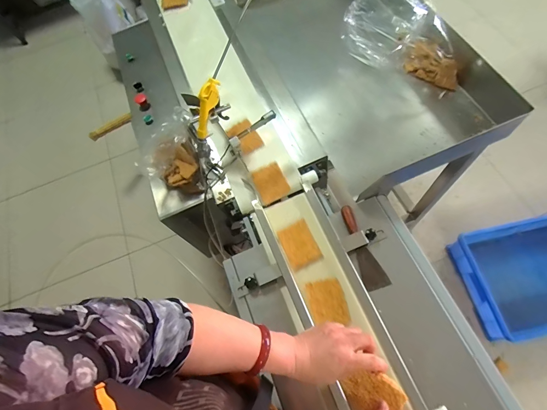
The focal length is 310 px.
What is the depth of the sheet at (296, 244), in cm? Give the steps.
Edges: (288, 225), (309, 265)
Physical size ≈ 9.5 cm
Size in the image = √((309 - 288)² + (265 - 225)²) = 45 px
Distance from the camera = focal length · physical size / size in the image = 310 · 9.5 / 45 = 65.4 cm
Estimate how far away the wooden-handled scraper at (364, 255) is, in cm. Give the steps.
Edges: (340, 208), (383, 287)
Physical size ≈ 18.7 cm
Size in the image = √((383 - 340)² + (287 - 208)²) = 90 px
Distance from the camera = focal length · physical size / size in the image = 310 · 18.7 / 90 = 64.4 cm
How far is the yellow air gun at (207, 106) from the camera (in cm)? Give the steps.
Edges: (209, 78), (206, 137)
Physical size ≈ 13.4 cm
Size in the image = √((209 - 206)² + (137 - 78)²) = 59 px
Distance from the camera = focal length · physical size / size in the image = 310 · 13.4 / 59 = 70.4 cm
